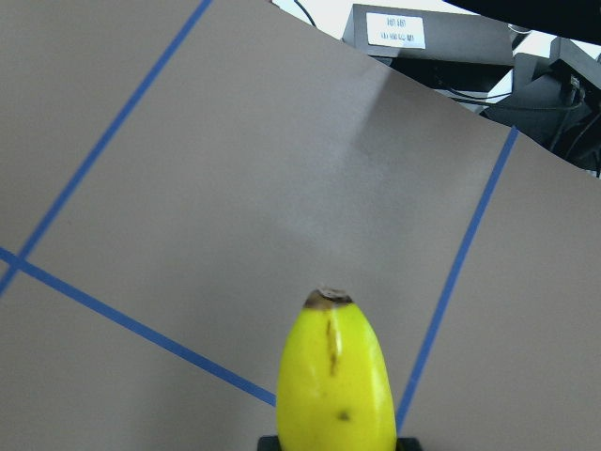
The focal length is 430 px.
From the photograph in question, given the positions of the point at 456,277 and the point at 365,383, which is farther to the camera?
the point at 456,277

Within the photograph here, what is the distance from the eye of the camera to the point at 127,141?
0.469 meters

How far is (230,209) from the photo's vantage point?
0.463 m

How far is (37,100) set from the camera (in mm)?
468

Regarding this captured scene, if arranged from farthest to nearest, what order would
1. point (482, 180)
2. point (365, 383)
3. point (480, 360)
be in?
point (482, 180) > point (480, 360) > point (365, 383)

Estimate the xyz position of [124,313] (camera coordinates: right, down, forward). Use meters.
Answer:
(-0.173, 0.088, 0.424)

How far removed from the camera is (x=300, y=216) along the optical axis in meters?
0.471

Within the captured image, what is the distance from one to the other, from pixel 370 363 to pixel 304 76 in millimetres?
436

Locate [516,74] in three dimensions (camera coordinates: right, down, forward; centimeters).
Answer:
(32.8, -22.6, 65.6)

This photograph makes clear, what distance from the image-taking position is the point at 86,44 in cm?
49.2

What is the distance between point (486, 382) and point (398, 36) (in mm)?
448

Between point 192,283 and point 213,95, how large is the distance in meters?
0.215

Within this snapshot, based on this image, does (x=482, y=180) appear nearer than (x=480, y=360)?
No

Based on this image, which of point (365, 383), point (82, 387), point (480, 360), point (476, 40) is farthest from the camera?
point (476, 40)

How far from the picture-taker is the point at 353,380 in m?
0.133

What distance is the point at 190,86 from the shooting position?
49.4 cm

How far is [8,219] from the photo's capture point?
433mm

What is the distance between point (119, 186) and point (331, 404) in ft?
1.288

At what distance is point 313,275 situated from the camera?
0.456 m

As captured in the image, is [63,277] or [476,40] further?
[476,40]

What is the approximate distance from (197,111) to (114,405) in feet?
1.027

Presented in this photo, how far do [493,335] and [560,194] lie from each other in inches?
7.57

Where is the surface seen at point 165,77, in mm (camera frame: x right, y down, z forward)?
(-154, -167, 493)
